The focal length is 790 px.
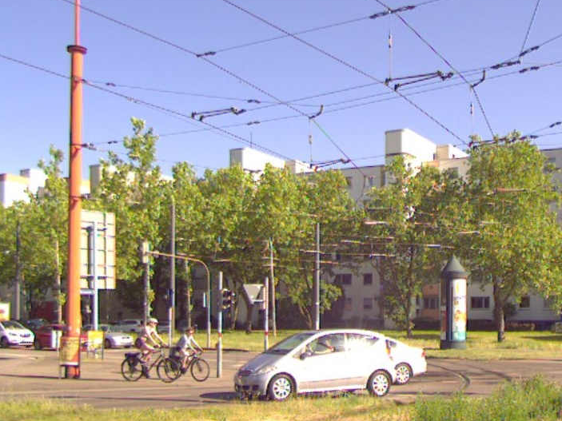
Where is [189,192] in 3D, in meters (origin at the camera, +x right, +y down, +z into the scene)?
(-7.28, -1.33, 65.89)

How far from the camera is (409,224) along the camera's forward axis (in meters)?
60.4

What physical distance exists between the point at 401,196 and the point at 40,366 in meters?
38.9

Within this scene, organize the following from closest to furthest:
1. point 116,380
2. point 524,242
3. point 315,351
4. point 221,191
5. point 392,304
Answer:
point 315,351 < point 116,380 < point 524,242 < point 221,191 < point 392,304

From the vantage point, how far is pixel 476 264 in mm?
69042

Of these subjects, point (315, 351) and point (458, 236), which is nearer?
point (315, 351)

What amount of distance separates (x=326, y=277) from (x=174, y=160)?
2108 cm

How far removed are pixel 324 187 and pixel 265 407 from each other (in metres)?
54.7

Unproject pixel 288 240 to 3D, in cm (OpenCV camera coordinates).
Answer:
(75, 260, 6979)

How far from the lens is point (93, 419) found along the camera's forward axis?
11101 millimetres

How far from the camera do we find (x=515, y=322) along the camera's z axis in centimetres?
7573

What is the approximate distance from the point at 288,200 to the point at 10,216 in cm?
3070

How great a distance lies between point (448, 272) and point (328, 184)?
22.7 m

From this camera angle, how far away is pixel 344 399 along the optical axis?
14.0 metres

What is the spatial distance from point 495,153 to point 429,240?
8049mm

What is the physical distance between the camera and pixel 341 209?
62.3m

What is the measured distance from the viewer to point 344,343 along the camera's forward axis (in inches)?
735

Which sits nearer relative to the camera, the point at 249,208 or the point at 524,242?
the point at 524,242

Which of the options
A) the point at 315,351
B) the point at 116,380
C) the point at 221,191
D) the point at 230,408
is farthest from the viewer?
the point at 221,191

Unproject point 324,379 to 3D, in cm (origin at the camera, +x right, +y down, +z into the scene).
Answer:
(104, 375, 1789)

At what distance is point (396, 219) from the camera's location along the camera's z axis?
194 ft

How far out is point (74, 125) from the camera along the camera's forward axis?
2629 cm

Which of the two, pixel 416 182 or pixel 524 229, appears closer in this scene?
pixel 524 229
